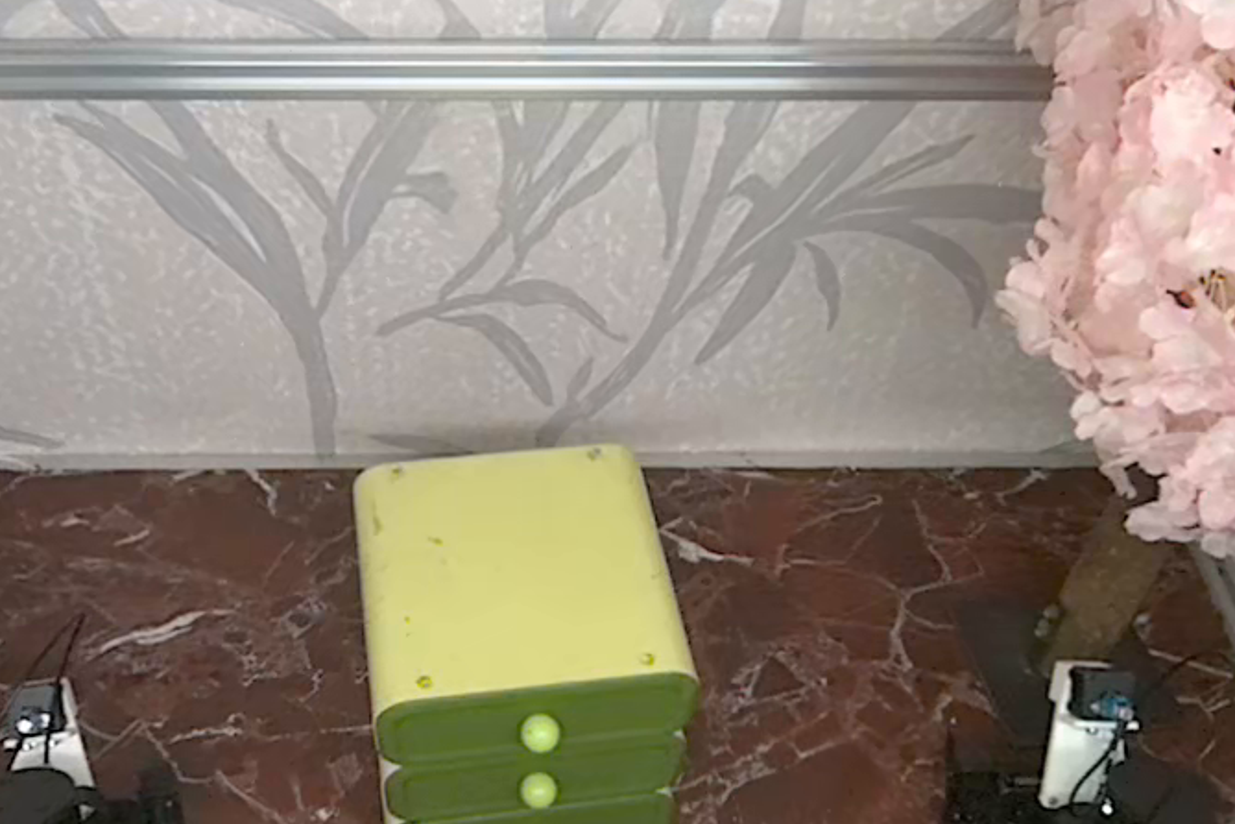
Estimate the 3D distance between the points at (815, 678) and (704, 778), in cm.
13.6
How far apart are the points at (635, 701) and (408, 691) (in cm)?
13.9
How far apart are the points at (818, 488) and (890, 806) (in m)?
0.33
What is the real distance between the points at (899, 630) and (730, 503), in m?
0.19
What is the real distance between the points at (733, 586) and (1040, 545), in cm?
27.8
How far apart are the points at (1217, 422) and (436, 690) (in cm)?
44.4
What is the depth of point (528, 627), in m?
0.84
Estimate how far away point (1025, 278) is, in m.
0.75
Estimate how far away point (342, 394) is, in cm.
121.7
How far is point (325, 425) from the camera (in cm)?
124.7
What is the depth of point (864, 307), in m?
1.15
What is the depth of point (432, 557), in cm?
86.9
